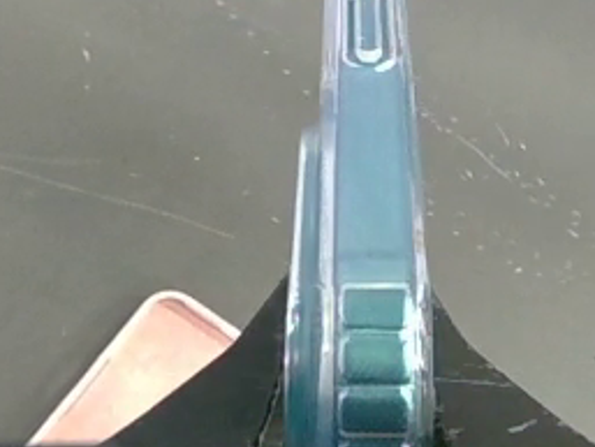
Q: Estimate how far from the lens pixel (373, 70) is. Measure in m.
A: About 0.104 m
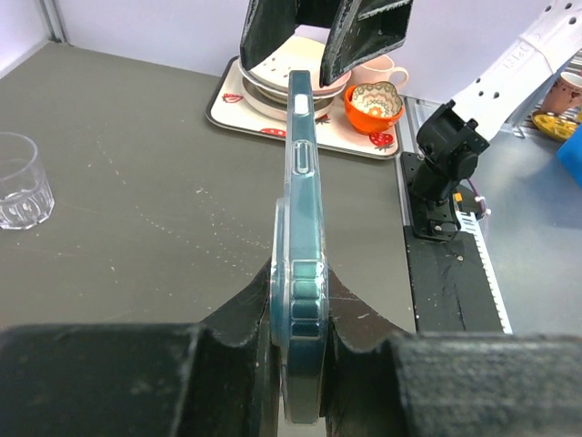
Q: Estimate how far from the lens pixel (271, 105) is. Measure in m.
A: About 0.642 m
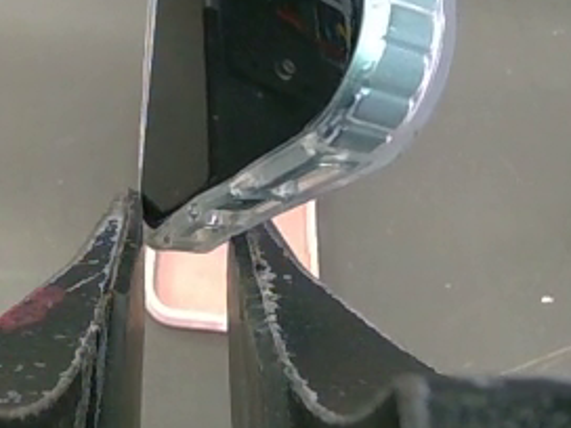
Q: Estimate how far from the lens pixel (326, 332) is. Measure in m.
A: About 0.091 m
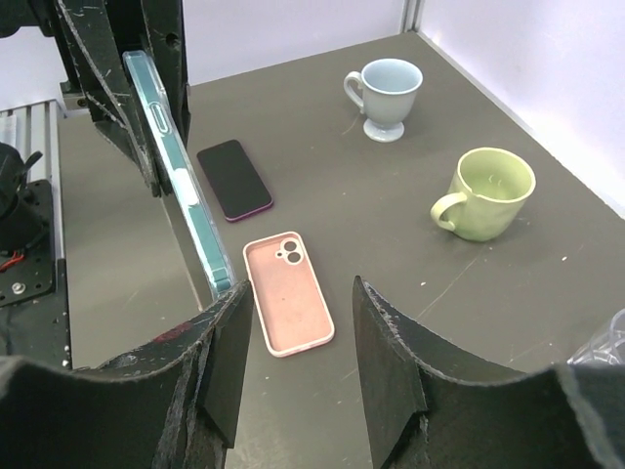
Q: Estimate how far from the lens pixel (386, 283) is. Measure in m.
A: About 0.462 m
